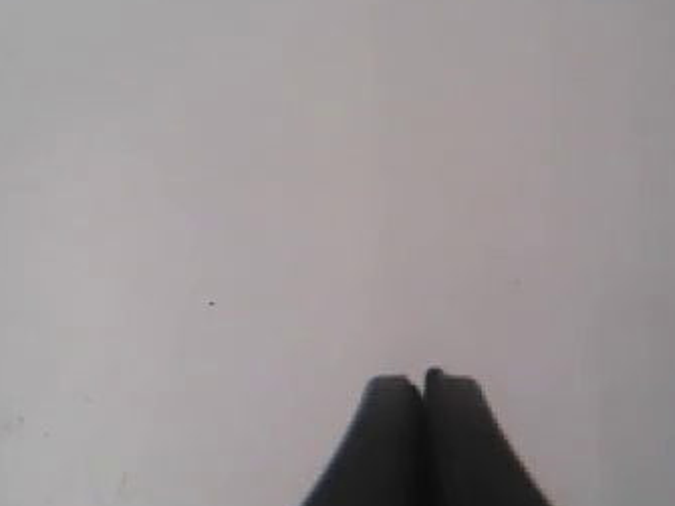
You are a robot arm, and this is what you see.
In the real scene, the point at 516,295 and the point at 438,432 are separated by 14.6 cm, point to point.
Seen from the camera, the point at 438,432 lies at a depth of 10.0 cm.
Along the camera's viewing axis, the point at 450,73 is 25.4 cm out.
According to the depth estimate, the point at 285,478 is 23.7 cm from the camera.
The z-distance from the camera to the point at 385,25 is 25.8 cm.
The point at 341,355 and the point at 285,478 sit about 3.1 cm from each other.
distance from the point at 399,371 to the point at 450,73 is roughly 7.8 cm
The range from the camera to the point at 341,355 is 24.2 cm.
